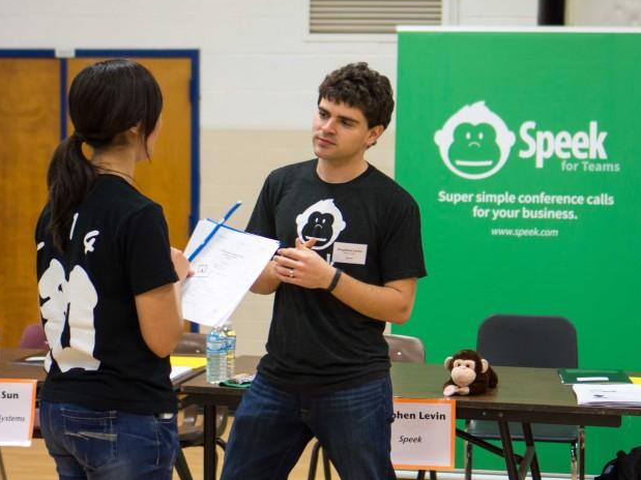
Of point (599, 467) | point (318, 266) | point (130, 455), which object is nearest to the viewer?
point (130, 455)

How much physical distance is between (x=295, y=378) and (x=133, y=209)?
754 mm

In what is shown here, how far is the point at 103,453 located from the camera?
1.76 meters

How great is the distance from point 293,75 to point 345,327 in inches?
144

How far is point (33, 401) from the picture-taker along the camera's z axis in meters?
3.20

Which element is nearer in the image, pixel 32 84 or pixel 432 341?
pixel 432 341

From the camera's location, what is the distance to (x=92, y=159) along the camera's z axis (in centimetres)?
184

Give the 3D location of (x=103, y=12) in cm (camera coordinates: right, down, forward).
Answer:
(-128, -135, 603)

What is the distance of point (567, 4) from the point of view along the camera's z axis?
5.69 m

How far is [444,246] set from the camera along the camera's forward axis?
4551 millimetres

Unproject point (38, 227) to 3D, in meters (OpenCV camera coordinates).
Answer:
(-0.52, -0.02, 1.90)

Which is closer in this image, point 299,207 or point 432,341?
point 299,207

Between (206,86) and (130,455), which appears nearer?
(130,455)

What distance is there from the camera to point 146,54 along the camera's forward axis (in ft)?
19.6

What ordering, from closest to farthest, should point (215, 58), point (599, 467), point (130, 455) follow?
point (130, 455) → point (599, 467) → point (215, 58)

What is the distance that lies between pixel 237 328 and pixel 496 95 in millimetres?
2299

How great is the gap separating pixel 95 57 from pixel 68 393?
180 inches

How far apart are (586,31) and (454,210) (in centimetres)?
99

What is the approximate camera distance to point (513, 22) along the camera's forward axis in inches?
221

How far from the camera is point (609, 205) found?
438cm

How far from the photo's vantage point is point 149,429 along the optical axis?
1791mm

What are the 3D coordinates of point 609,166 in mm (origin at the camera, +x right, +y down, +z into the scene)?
(1275, -327, 4386)

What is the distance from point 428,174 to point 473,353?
146 centimetres
